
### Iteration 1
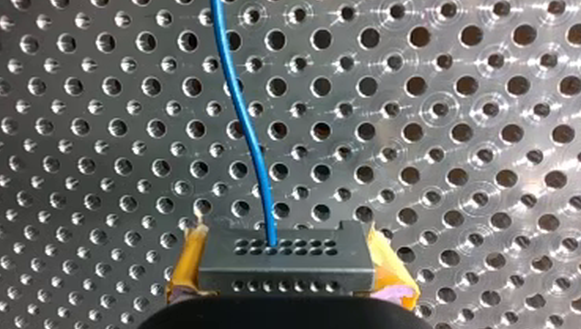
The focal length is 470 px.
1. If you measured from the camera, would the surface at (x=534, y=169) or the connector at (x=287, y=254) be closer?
the connector at (x=287, y=254)
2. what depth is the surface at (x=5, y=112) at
0.240 m

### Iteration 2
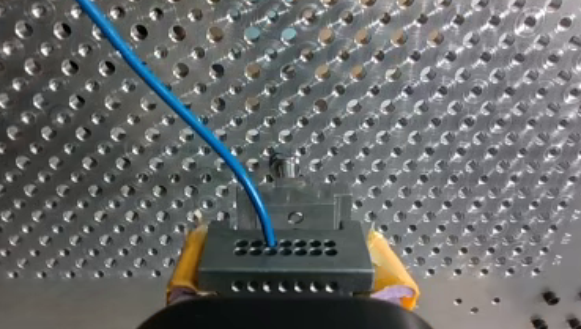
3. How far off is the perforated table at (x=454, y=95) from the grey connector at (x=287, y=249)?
0.198 m
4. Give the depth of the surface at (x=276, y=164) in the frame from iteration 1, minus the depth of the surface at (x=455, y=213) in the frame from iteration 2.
-0.100 m
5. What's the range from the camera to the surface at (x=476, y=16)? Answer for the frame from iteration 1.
0.194 m
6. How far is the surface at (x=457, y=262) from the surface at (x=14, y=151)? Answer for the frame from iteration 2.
0.308 m
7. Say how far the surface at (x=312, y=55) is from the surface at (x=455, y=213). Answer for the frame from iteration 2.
0.150 m
